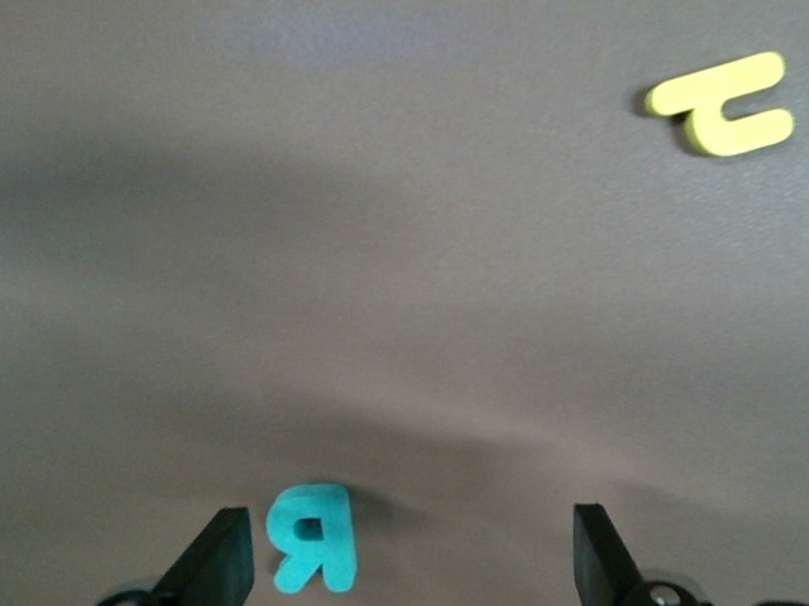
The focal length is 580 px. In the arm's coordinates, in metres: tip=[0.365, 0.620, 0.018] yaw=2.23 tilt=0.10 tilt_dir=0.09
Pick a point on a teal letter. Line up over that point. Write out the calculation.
Teal letter: pixel (309, 516)
Spot straight below the gripper: (420, 481)
Offset right in the image ~ -0.033 m
Offset up in the image ~ -0.007 m
Image right, in the arm's axes = (cos(yaw), sin(yaw)) = (cos(2.23), sin(2.23)) = (-0.612, 0.790)
Image up, in the arm's axes = (-sin(yaw), cos(yaw)) = (-0.790, -0.612)
Move = offset right * image right + offset up * image up = -0.033 * (-0.612, 0.790) + (-0.007) * (-0.790, -0.612) = (0.026, -0.022) m
Target = tip + move = (0.365, 0.620) + (0.026, -0.022) = (0.391, 0.598) m
Distance to move = sqrt(0.026**2 + (-0.022)**2) = 0.034 m
Lined up to begin with (within 0.02 m)? 0.034 >= 0.02, so no
